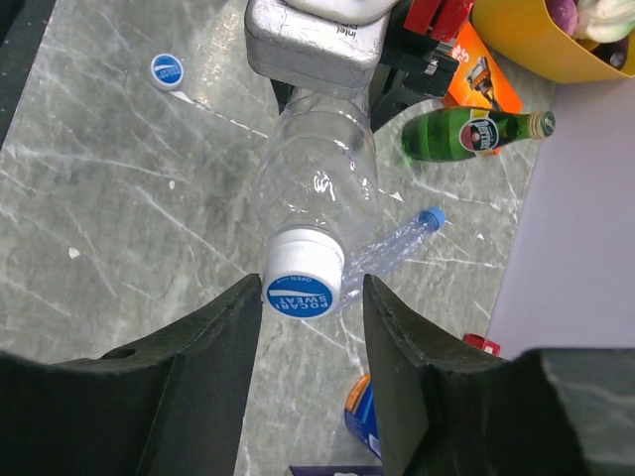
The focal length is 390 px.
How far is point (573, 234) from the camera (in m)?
0.632
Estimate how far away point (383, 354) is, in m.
0.091
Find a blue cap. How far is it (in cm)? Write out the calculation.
Pixel: (166, 68)
Edges: (166, 54), (166, 90)
Apparent span = 90 - 54 = 36 px
Real span ~ 3.2 cm
Distance = focal length * real span / apparent span = 390 * 3.2 / 36 = 34.7 cm
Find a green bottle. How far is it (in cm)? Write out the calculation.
Pixel: (452, 134)
Edges: (478, 108), (478, 155)
Apparent span = 155 - 108 = 47 px
Real span ~ 5.2 cm
Distance = focal length * real span / apparent span = 390 * 5.2 / 47 = 43.1 cm
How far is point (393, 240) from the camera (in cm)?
53.2
